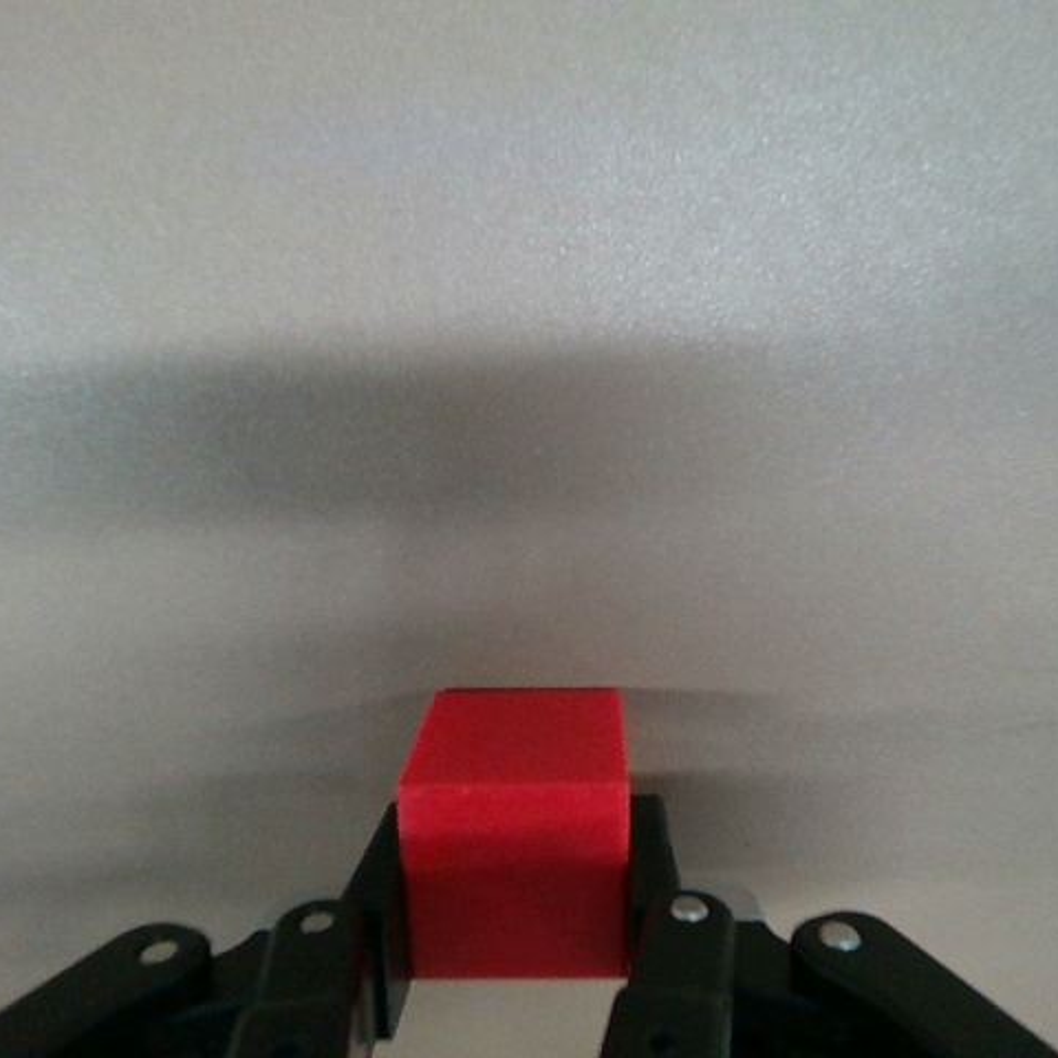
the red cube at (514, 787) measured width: 3.4 cm
